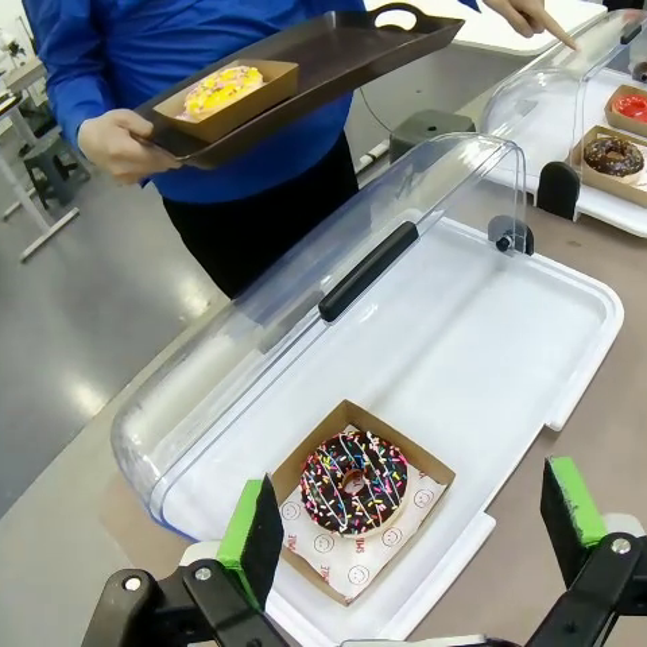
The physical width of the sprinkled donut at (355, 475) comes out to 0.092 metres.
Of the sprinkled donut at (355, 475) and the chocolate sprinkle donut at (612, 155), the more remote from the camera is the chocolate sprinkle donut.
